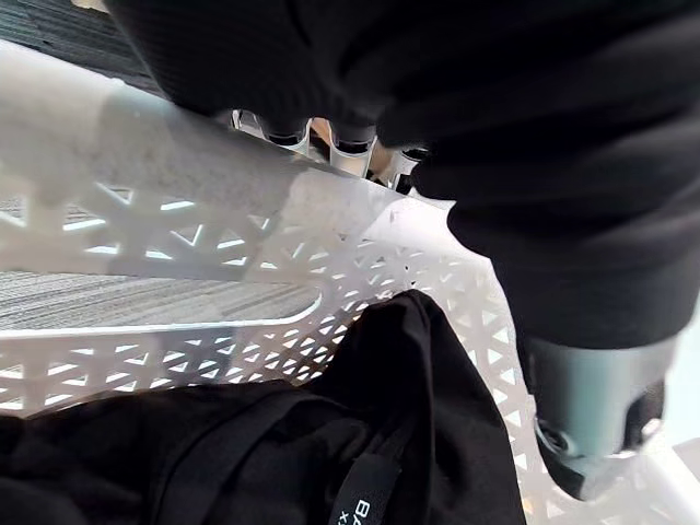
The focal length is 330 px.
So how far away from us is the spot at pixel [288, 446] in this picture? In inches, please. Answer in a sentence.
Answer: From the viewpoint of this photo, the spot at pixel [288, 446] is 5.8 inches away.
Is there a black sewn-in label in view?
Answer: Yes
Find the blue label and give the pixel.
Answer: I can't answer that: there isn't a blue label in the photo.
Distance of the spot at pixel [517, 209] from the lens? In inches, please. Answer in a sentence.
Answer: The spot at pixel [517, 209] is at a depth of 2.5 inches.
